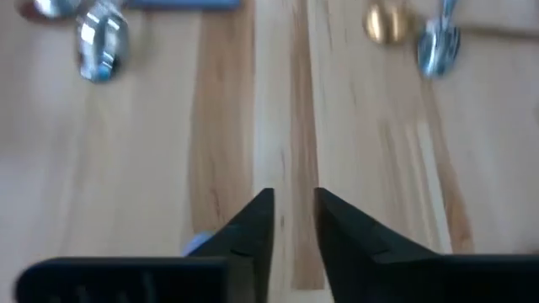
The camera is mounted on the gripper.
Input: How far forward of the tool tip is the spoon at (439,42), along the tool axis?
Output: 140 millimetres
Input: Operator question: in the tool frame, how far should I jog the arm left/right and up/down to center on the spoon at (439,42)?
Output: right by 125 millimetres / up by 66 millimetres
